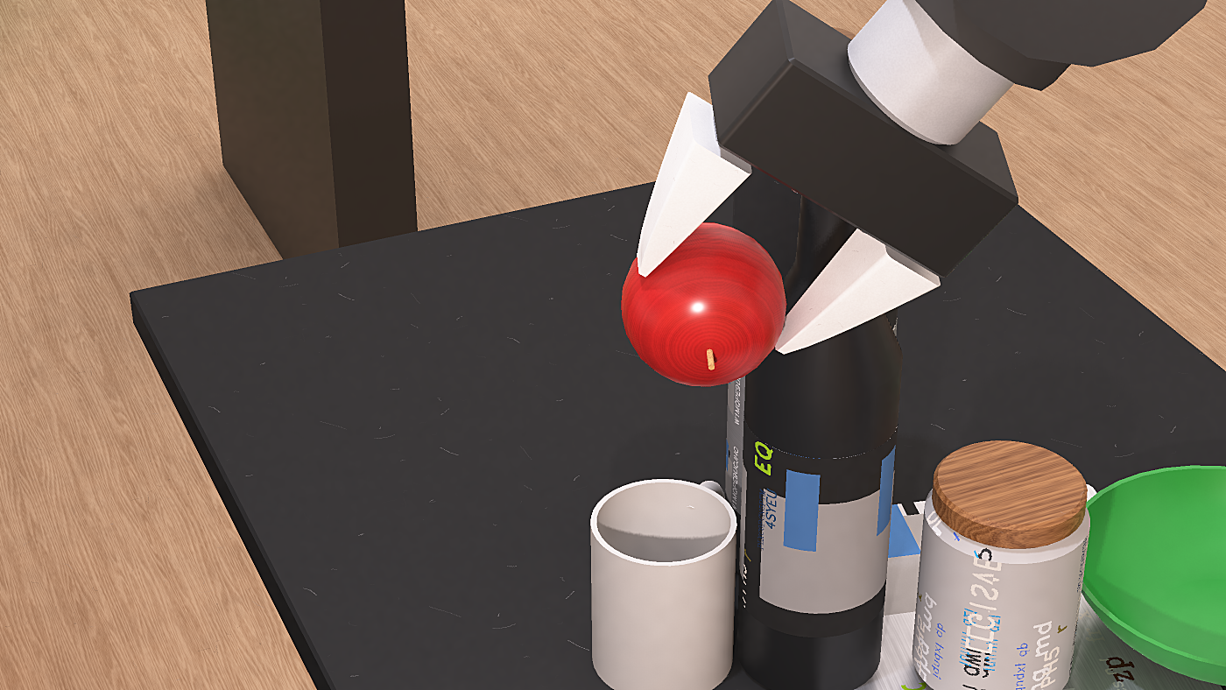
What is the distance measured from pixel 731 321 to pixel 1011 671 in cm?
33.1

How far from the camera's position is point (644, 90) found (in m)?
3.782

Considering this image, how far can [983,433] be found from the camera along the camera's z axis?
138.1cm

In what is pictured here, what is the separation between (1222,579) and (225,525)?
171.0cm

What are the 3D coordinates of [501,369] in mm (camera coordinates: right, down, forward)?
(-71, 16, 1445)

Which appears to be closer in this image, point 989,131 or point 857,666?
point 989,131

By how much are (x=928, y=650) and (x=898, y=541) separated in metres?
0.132

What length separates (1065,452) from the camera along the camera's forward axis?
4.476 ft

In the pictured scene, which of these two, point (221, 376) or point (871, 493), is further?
point (221, 376)

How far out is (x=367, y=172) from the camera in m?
2.933

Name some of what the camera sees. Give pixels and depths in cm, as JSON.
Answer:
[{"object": "mug", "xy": [663, 601], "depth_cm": 113.8}, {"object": "jar", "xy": [1001, 569], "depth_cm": 110.8}]

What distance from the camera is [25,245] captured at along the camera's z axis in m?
3.345

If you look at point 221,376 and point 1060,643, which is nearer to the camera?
point 1060,643

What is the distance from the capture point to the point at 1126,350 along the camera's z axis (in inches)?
57.53

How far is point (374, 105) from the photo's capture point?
9.480ft

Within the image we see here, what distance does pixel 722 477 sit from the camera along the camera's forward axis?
4.408 ft

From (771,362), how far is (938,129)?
0.257 meters

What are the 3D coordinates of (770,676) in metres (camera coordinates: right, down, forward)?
(0.081, 0.171, 1.174)
